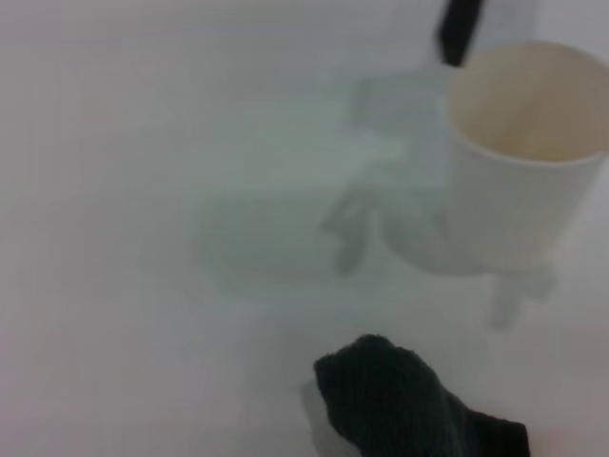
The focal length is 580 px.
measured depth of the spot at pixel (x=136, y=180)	33 cm
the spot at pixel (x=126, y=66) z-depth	39 cm
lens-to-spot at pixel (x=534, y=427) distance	23 cm
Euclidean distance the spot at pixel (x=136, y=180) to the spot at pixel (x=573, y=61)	22 cm
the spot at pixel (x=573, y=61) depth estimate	23 cm
